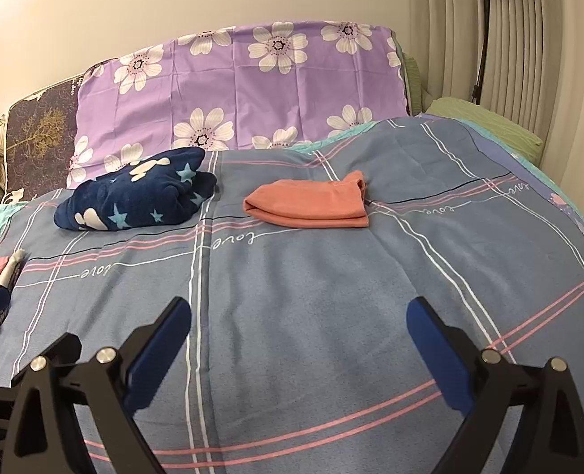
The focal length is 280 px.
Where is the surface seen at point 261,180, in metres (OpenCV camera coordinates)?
(-0.071, -0.131, 0.631)

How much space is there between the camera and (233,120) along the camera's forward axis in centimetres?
93.4

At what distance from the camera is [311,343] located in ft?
0.854

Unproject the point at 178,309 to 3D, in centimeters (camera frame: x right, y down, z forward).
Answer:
(-4.5, 3.0, 10.2)

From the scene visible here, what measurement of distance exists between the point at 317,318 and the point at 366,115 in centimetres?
96.0

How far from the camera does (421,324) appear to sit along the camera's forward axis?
0.319 ft

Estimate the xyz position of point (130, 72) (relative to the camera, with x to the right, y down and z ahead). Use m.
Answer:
(-0.674, -0.662, 0.836)

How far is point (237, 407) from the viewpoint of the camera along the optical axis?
21.4 cm

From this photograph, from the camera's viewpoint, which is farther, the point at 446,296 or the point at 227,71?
the point at 227,71

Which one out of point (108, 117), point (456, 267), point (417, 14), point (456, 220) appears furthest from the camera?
point (417, 14)

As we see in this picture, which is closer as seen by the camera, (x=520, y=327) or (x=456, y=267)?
(x=520, y=327)

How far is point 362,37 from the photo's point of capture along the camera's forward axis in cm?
93.8

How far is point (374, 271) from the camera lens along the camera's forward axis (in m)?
0.315

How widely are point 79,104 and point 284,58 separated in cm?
90.8

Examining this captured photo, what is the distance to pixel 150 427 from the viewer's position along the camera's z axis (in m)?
0.188

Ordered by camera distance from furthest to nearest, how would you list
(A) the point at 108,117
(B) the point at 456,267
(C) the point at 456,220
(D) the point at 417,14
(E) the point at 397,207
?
(D) the point at 417,14 > (A) the point at 108,117 > (E) the point at 397,207 > (C) the point at 456,220 > (B) the point at 456,267

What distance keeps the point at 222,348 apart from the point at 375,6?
1.545 meters

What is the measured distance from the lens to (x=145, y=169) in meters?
0.475

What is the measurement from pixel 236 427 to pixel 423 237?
325 millimetres

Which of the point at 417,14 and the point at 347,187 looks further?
the point at 417,14

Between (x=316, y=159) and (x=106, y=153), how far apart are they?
2.641 ft

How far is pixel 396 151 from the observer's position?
0.648 m

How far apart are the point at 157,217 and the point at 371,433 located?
0.440 m
